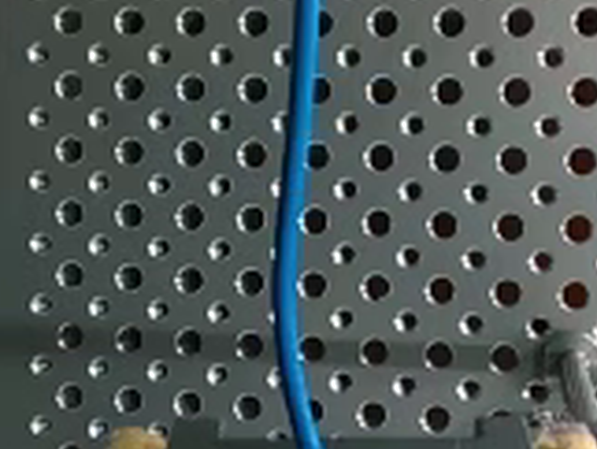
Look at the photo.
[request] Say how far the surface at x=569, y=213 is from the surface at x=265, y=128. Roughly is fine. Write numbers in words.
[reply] ten centimetres
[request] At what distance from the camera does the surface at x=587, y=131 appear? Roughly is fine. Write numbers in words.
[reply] thirty-three centimetres
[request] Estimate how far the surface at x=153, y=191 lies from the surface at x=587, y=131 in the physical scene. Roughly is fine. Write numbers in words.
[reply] fourteen centimetres
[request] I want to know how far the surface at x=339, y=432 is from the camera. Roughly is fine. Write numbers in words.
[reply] thirty-five centimetres
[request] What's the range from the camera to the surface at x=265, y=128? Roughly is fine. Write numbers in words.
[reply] thirty-five centimetres
